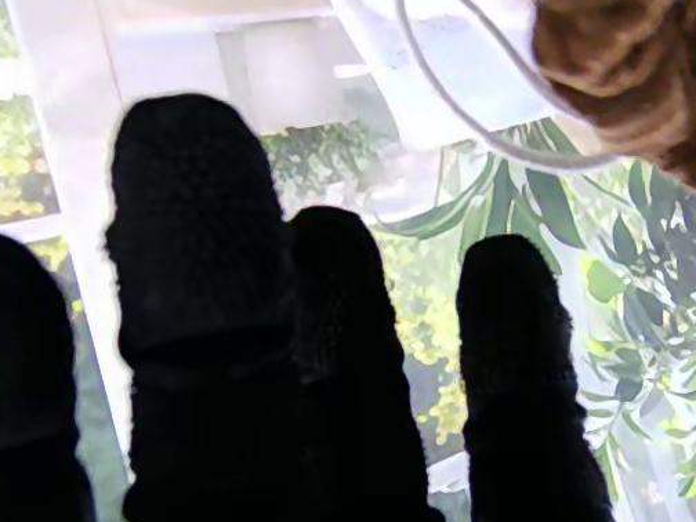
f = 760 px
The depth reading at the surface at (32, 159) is 16.2 in.
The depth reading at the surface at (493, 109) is 21.5 in.
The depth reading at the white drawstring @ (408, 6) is 20.4 in.
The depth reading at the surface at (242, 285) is 3.0 in.
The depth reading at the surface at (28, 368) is 3.3 in.
